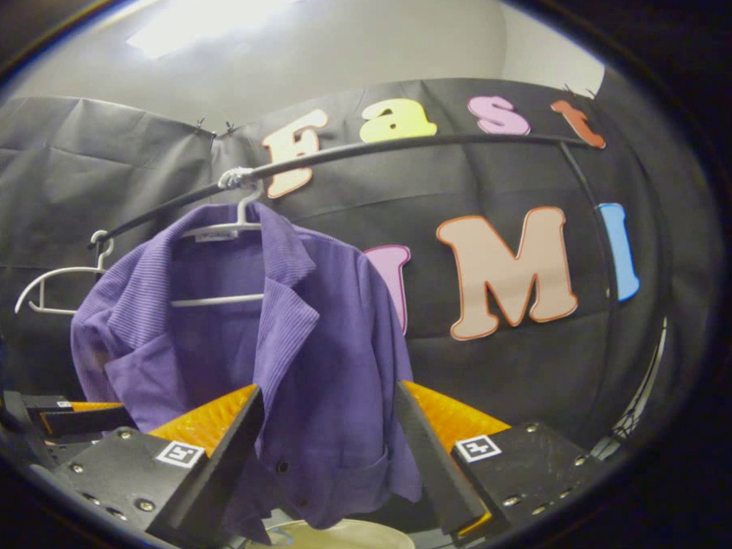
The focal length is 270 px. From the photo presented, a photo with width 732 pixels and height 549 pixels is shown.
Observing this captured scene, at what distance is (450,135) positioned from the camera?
0.272m

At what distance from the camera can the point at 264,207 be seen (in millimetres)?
278

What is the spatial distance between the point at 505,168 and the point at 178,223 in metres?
0.743

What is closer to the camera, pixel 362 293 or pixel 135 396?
pixel 135 396

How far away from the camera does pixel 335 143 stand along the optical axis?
0.721m

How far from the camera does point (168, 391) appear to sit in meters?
0.160

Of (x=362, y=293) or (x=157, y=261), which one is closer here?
(x=157, y=261)

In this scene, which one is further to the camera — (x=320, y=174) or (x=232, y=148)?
(x=232, y=148)

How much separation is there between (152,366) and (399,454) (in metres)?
0.314

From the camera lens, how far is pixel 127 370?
0.466 feet

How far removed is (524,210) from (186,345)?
72.9 cm

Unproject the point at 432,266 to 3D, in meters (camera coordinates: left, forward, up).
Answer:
(-0.157, 0.595, 0.023)

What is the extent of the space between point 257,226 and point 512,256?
53.7 cm

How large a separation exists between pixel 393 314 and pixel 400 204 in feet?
1.251

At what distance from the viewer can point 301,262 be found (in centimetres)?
26.5

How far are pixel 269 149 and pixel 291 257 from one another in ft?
2.484

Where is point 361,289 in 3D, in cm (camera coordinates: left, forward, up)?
(0.6, 33.4, -2.2)

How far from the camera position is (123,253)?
47.7 centimetres

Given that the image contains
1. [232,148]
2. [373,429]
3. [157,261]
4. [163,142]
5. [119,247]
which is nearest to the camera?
[157,261]

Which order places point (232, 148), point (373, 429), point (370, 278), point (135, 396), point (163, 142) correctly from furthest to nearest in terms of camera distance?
point (232, 148) → point (163, 142) → point (370, 278) → point (373, 429) → point (135, 396)

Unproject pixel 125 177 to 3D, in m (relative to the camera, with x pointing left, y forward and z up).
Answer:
(0.738, 0.488, 0.368)

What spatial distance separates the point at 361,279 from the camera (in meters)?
0.339

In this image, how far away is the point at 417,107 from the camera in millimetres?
674
